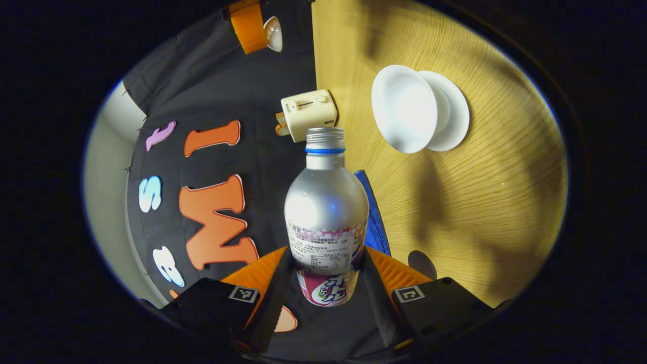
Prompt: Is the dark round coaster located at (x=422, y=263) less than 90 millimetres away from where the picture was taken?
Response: nope

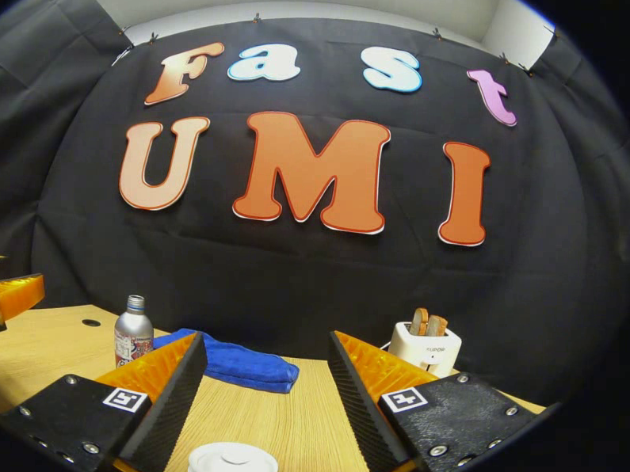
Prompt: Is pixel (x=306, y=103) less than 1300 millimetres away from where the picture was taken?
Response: yep

